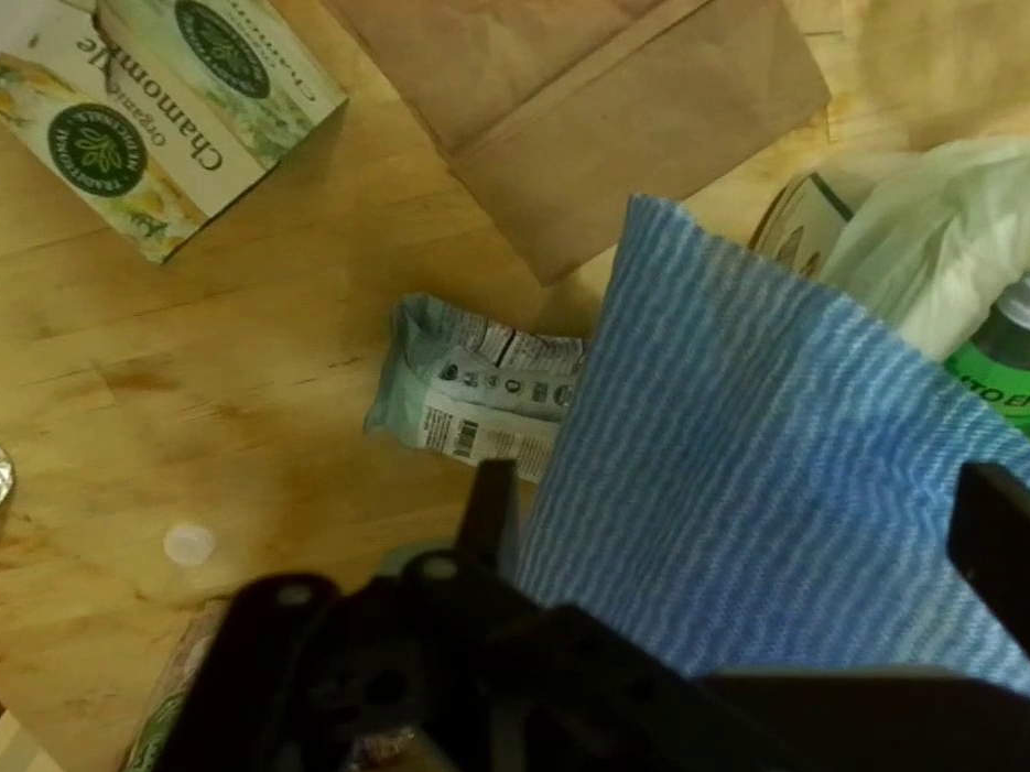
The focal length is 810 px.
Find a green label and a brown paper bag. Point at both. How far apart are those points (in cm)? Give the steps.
Green label: pixel (96, 141), depth ~ 27.9 cm
Brown paper bag: pixel (591, 100), depth ~ 38.1 cm
Difference across the image ~ 18.0 cm
Depth difference = 38.1 - 27.9 = 10.2 cm
Straight-line distance = sqrt(difference across the image**2 + depth difference**2) = sqrt(18.0**2 + 10.2**2) = 20.7 cm
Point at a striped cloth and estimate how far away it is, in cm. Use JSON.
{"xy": [772, 436], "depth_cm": 20.7}
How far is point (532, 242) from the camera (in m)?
0.415
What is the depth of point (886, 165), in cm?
36.7
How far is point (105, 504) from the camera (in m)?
0.490
